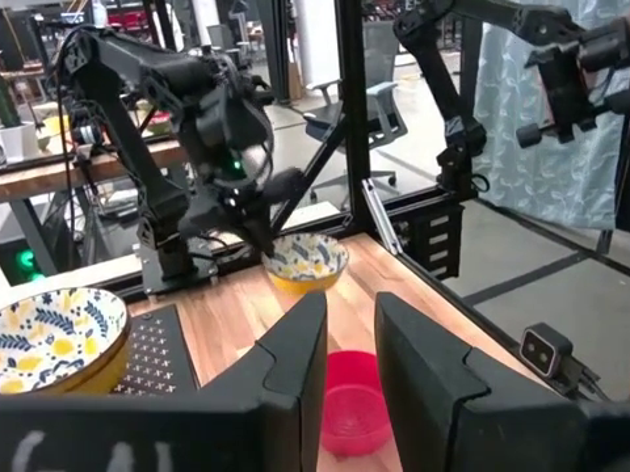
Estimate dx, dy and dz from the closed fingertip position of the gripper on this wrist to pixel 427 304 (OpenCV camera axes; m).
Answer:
(0.159, 0.085, 0.535)

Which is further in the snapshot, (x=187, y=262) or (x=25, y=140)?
(x=25, y=140)

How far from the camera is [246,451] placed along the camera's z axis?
3.5cm

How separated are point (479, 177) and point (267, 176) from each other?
61.5 cm

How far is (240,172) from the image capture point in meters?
0.530

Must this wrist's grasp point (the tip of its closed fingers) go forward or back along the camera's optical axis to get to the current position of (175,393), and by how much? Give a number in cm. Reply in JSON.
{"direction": "forward", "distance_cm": 23.4}

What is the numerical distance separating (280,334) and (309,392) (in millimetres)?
17

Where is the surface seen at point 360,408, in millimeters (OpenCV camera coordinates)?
(53, 201, 490)

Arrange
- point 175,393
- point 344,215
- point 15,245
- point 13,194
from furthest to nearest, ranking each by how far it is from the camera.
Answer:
1. point 15,245
2. point 13,194
3. point 344,215
4. point 175,393

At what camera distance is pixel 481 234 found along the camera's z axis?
91.68 inches

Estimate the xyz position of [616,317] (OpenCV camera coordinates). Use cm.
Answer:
(118.3, 32.2, 163.9)

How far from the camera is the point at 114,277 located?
0.807 metres

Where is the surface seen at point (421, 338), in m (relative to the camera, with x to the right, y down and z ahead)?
(0.020, 0.019, 0.078)

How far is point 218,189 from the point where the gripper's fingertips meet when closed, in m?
0.441

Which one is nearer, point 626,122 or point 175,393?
point 175,393

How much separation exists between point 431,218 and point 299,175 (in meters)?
0.461

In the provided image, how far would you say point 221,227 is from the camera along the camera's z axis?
0.533 m

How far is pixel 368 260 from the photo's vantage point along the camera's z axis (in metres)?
0.773

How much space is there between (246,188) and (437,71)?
19.61 inches

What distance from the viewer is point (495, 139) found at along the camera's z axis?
100.09 inches

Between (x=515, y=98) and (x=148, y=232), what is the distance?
2274mm

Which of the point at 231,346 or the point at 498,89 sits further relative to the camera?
the point at 498,89

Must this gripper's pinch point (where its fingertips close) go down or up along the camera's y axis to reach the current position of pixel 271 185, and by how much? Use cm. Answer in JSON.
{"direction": "up", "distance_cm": 8.4}

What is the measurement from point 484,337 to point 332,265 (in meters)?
0.229

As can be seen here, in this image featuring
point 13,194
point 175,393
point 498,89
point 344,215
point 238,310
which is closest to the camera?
point 175,393

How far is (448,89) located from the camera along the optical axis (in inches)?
32.85

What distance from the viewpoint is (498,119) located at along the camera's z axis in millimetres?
2497
